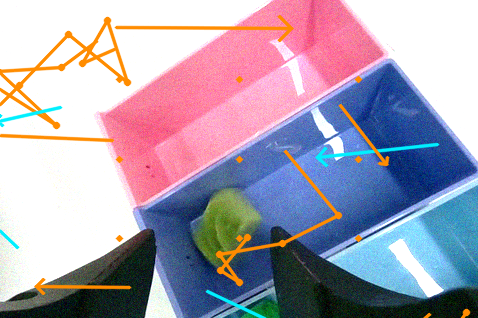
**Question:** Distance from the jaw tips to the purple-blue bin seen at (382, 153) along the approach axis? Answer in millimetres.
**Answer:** 82

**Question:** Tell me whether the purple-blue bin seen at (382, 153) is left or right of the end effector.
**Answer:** right

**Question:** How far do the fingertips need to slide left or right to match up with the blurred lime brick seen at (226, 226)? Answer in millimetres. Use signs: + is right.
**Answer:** 7

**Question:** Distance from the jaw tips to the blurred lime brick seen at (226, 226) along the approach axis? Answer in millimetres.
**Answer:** 36

